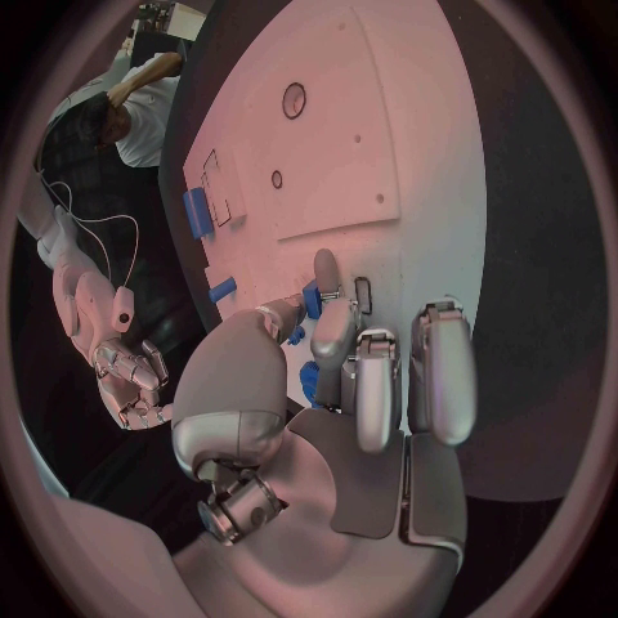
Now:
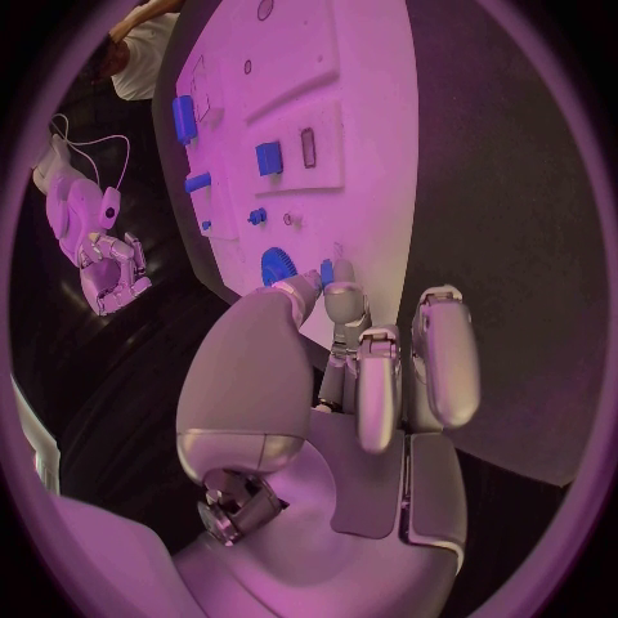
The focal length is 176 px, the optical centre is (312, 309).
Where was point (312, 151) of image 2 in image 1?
[367, 300]
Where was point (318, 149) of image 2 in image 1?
[375, 300]
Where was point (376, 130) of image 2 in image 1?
[438, 287]
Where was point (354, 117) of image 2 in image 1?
[416, 270]
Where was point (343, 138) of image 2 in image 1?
[402, 289]
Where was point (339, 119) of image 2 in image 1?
[399, 270]
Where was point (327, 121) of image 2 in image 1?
[387, 273]
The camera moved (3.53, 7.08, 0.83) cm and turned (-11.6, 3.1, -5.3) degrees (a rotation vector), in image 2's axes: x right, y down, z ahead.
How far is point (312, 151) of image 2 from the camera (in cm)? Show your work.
Same point in image 1: (367, 300)
Lens distortion: too large to triangulate
Estimated depth: about 11.5 cm
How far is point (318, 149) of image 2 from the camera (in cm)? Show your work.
Same point in image 1: (375, 300)
Lens distortion: too large to triangulate
Estimated depth: about 11.2 cm
